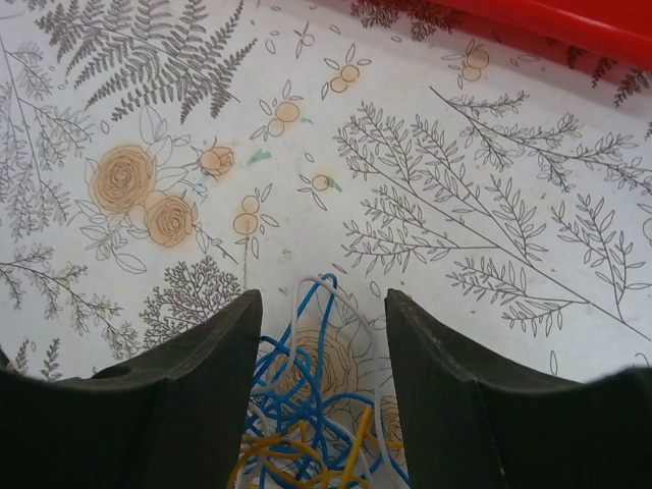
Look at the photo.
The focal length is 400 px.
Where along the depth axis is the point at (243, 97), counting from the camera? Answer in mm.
approximately 211 mm

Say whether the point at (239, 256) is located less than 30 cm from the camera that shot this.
yes

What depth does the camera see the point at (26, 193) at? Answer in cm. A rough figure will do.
approximately 23 cm

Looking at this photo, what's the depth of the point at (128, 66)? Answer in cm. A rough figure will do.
approximately 23 cm

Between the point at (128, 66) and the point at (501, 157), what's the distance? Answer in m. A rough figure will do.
approximately 0.21 m

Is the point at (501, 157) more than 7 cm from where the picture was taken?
yes

